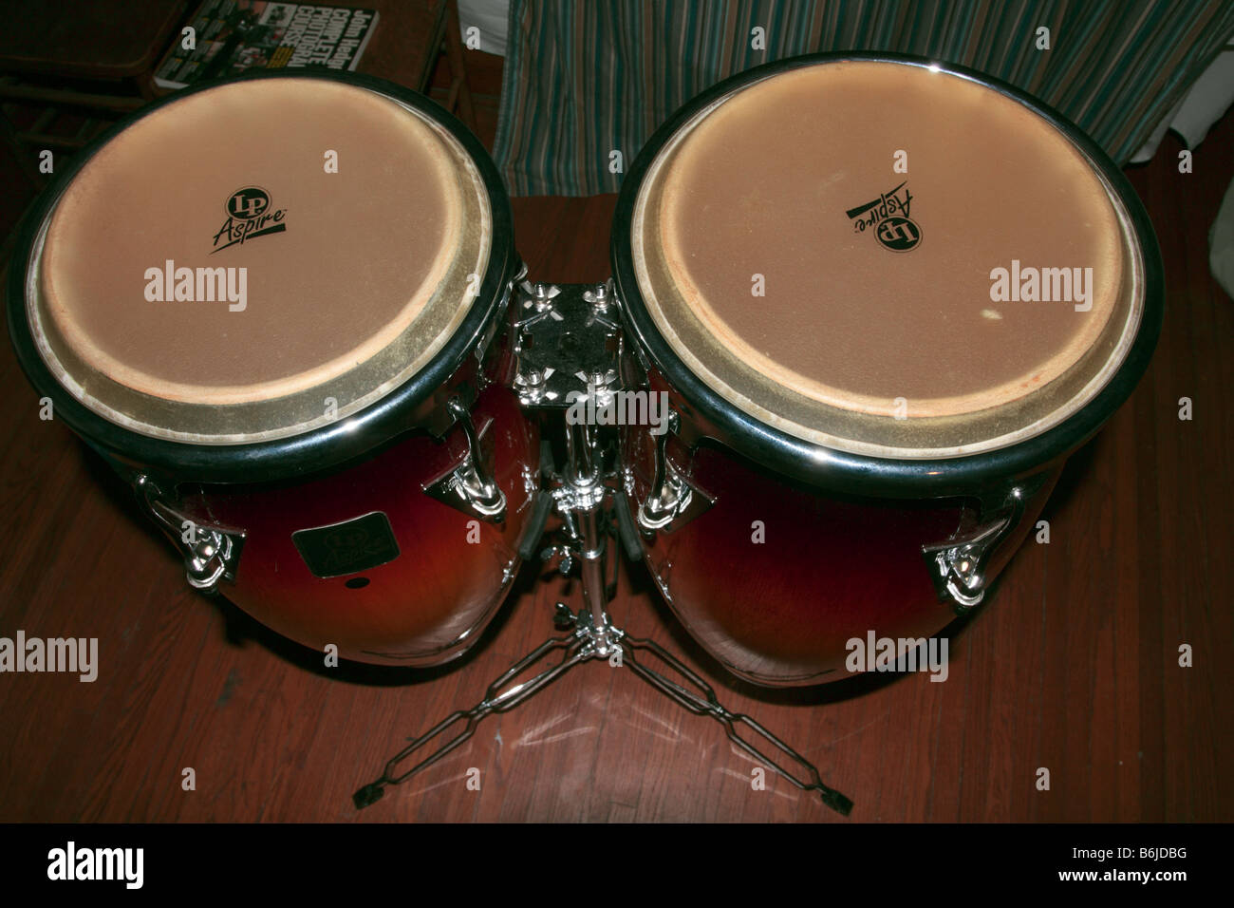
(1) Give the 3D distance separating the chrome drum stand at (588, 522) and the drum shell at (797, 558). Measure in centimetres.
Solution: Measured in 3D, the distance from the chrome drum stand at (588, 522) to the drum shell at (797, 558) is 21.8 centimetres.
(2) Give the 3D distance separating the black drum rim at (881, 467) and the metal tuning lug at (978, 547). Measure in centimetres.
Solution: Measured in 3D, the distance from the black drum rim at (881, 467) to the metal tuning lug at (978, 547) is 11.3 centimetres.
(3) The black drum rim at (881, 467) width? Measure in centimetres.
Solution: The black drum rim at (881, 467) measures 29.7 centimetres across.
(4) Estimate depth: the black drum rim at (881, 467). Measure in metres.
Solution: The black drum rim at (881, 467) appears at a camera distance of 0.682 metres.
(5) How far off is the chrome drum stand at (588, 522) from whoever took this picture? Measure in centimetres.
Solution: From the lens, the chrome drum stand at (588, 522) is about 94.2 centimetres away.
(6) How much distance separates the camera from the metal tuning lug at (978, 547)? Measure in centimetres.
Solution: The metal tuning lug at (978, 547) appears at a camera distance of 75.3 centimetres.
